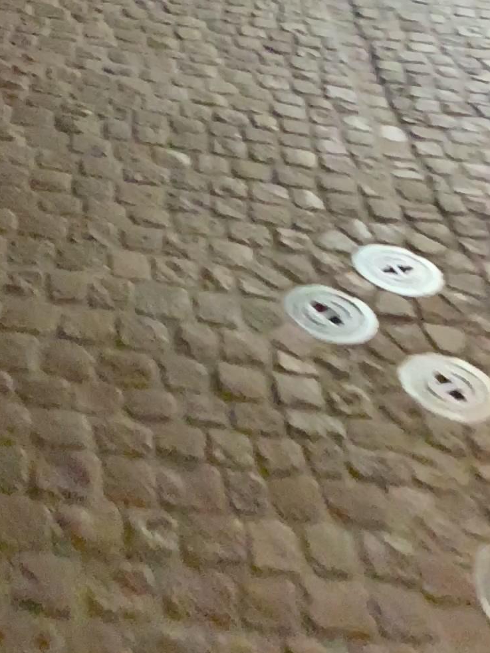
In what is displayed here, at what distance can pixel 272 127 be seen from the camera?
2.96m

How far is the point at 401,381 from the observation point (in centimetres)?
214

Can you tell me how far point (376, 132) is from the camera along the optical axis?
3.07 metres

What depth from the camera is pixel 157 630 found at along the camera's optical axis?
1.54 meters

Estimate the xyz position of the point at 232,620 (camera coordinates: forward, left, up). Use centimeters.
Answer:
(159, 2, -42)

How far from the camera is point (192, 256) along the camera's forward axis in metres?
2.33

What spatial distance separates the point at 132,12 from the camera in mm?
3448

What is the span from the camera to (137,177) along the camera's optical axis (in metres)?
2.56

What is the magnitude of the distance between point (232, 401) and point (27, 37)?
5.33 ft

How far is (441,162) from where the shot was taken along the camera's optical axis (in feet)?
9.78

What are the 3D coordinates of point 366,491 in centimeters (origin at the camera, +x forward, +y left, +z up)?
(187, -21, -28)

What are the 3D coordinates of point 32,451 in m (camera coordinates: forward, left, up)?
(1.75, 0.35, -0.21)

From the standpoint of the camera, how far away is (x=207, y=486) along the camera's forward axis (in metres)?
1.79
